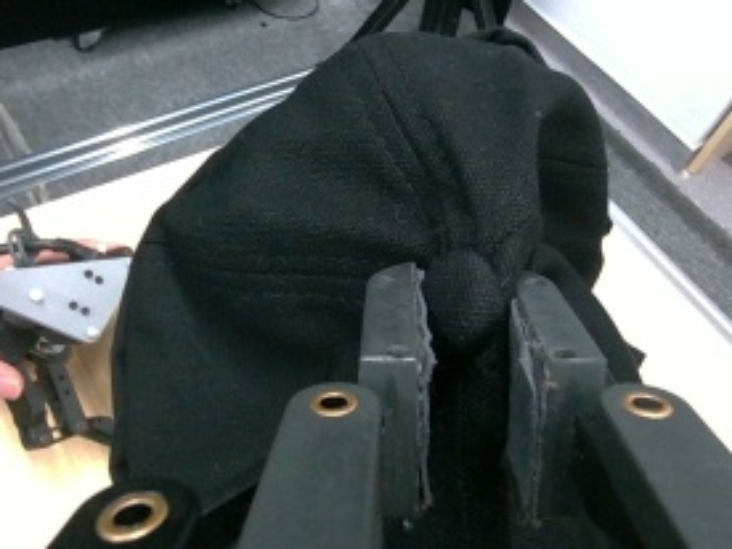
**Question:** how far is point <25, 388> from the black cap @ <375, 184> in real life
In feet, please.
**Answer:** Approx. 1.1 ft

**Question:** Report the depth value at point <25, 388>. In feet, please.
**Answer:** Approx. 1.2 ft

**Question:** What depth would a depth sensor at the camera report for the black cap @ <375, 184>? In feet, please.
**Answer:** Approx. 0.4 ft

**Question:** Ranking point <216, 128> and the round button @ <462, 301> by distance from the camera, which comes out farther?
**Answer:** Point <216, 128>

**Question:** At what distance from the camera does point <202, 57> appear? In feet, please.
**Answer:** Approx. 5.2 ft

